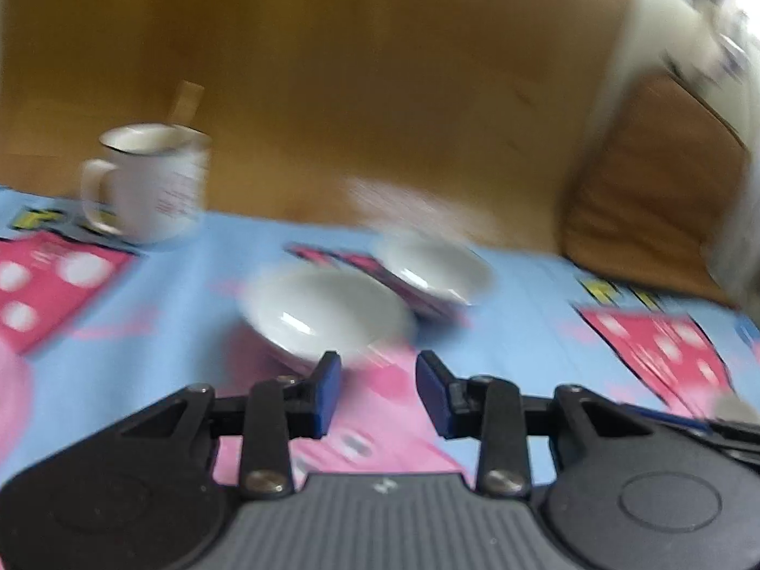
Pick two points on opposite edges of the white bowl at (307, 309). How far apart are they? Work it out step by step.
Physical size ≈ 9.7 cm
Edges: (242, 312), (410, 312)
Size in pixels = 410 − 242 = 168 px
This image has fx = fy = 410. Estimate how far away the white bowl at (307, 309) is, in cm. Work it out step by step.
Distance from the camera = focal length × physical size ÷ size in pixels = 410 × 9.7 ÷ 168 = 23.7 cm
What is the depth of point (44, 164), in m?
0.317
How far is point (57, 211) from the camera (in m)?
0.294
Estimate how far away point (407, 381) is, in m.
0.243
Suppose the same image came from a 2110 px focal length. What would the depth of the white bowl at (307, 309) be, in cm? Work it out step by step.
Distance from the camera = focal length × physical size ÷ size in pixels = 2110 × 9.7 ÷ 168 = 121.8 cm
